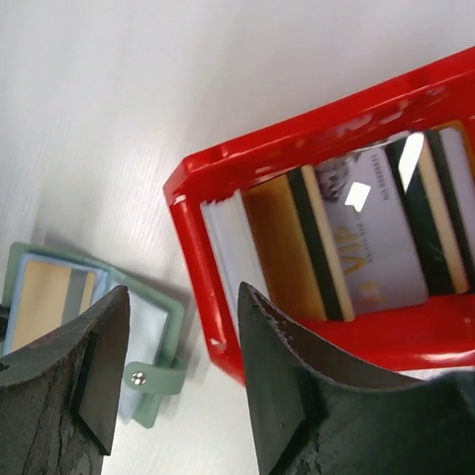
Query: My fingers vs the printed VIP card seen at (379, 261): how far apart, left to right? No need to be exact. Reply in plain English.
Result: Just about 0.10 metres right.
Query: Work out how far the printed VIP card seen at (379, 261) is from the camera's viewpoint. No need to be exact. Reply in plain English.
Result: It's about 0.20 metres away.
